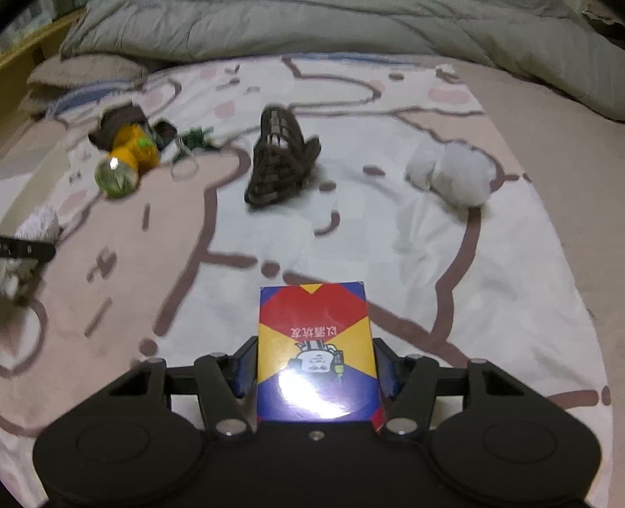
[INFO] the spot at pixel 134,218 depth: 0.23 m
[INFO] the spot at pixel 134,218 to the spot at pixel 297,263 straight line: 0.17 m
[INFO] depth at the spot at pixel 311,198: 0.23 m
